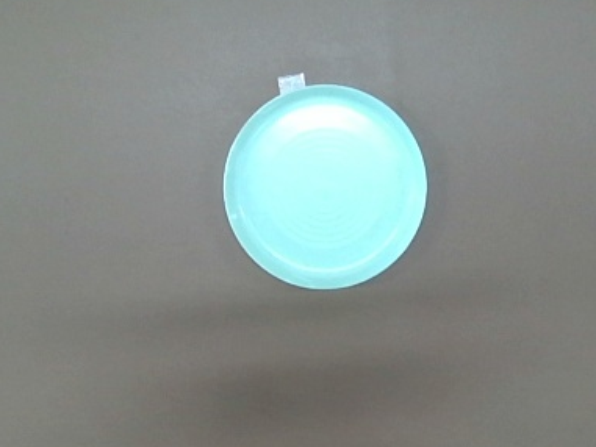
Input: Say the depth of the surface at (229, 67). [centimetres] A rough figure will do. Answer in JSON.
Output: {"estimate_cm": 56}
Input: Let me check the distance from the pale green plate at pixel (326, 188) to the surface at (271, 328). [centimetres] A rough figure will do. Answer in JSON.
Output: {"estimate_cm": 15}
Input: what is distance of the pale green plate at pixel (326, 188) to the camera
[centimetres] A rough figure will do. Answer in JSON.
Output: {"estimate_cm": 57}
Input: Depth estimate for the surface at (380, 199), please. [centimetres] A rough figure will do. Answer in JSON.
Output: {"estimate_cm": 57}
Input: What's the 3D distance the surface at (16, 88) to the surface at (477, 64) in centimetres? A rough figure will do. Answer in JSON.
Output: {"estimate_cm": 42}
Input: What depth would a depth sensor at the camera report for the surface at (290, 7) in centimetres? A rough figure will do. Answer in JSON.
Output: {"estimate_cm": 56}
